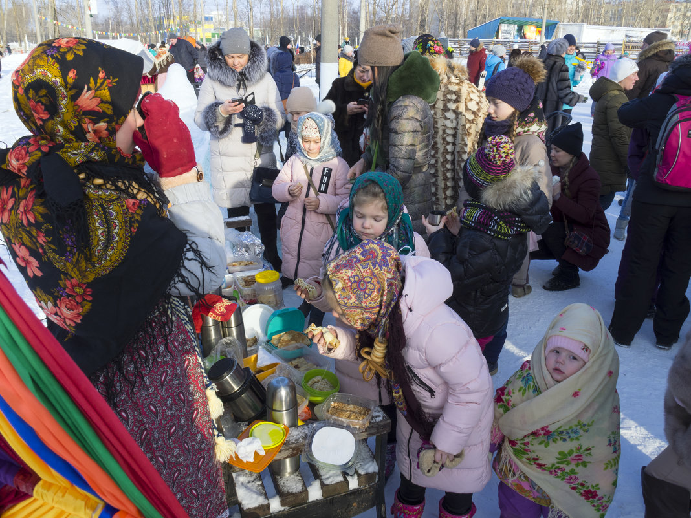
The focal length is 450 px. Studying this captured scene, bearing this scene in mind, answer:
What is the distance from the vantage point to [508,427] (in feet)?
6.70

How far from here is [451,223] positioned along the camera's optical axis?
2867 mm

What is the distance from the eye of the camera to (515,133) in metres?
3.62

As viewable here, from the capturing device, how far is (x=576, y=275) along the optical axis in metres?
4.53

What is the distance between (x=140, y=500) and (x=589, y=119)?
15046 mm

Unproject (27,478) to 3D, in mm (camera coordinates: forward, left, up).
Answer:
(1125, 803, -555)

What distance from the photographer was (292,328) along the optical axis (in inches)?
129

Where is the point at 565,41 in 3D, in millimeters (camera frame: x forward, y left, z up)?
(6957, -3428, 3393)

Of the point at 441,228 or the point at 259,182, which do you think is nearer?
the point at 441,228

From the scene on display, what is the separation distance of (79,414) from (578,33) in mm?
53512

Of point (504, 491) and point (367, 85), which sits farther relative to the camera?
point (367, 85)

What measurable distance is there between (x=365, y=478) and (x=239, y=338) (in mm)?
1200

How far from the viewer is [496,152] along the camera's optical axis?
2.52 metres

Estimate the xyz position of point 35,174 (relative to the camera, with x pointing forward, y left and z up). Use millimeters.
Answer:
(1141, 792, 217)

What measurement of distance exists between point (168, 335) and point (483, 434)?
1.38 meters

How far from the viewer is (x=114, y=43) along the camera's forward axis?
95.0 inches

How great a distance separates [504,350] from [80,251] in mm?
3246

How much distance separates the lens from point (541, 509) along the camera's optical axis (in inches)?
85.4

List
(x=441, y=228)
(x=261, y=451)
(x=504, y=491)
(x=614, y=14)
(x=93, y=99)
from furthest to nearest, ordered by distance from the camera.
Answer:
(x=614, y=14), (x=441, y=228), (x=504, y=491), (x=261, y=451), (x=93, y=99)

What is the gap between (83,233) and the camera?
116 cm

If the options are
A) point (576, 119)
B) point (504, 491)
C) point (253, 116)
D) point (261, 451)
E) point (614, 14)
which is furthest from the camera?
point (614, 14)

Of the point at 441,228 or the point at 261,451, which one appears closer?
the point at 261,451

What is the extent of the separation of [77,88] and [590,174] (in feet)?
13.7
